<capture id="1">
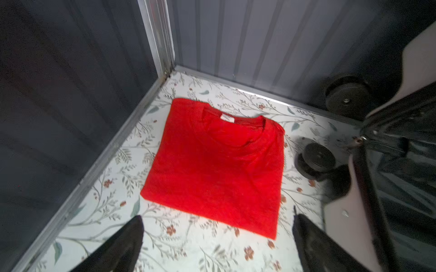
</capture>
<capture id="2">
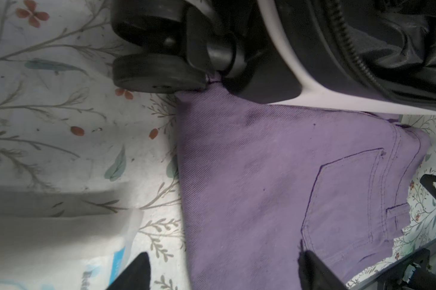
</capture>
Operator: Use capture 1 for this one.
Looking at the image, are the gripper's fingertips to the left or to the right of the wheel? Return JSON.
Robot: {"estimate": "left"}
